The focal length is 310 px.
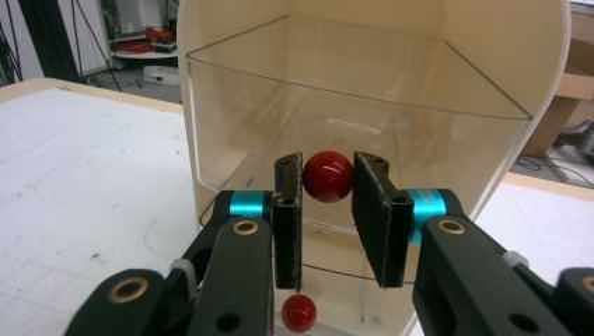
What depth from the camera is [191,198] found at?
0.289m

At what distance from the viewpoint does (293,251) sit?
7.9cm

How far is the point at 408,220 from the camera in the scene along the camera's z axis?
0.076 meters

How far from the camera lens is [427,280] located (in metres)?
0.071

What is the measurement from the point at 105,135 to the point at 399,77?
1.119 feet

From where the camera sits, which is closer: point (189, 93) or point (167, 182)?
point (189, 93)

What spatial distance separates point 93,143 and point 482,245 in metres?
0.400

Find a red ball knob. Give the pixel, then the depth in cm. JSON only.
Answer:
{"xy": [327, 175], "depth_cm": 10.0}

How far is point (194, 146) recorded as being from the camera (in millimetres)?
136

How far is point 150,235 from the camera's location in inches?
9.65

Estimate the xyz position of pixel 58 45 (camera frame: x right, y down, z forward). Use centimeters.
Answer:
(-83.7, -42.9, 106.1)

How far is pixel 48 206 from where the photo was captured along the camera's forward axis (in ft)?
0.856

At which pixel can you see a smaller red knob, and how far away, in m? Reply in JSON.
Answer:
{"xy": [300, 312], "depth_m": 0.142}

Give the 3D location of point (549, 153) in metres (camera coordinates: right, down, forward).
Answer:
(1.553, -0.088, 1.852)

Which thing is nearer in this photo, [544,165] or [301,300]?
[301,300]

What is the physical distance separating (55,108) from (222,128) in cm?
40.1

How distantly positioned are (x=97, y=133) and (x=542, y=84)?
424 mm

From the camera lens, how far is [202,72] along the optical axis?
0.127 meters

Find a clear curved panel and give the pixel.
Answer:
[364,105]

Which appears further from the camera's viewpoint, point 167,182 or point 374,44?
point 167,182
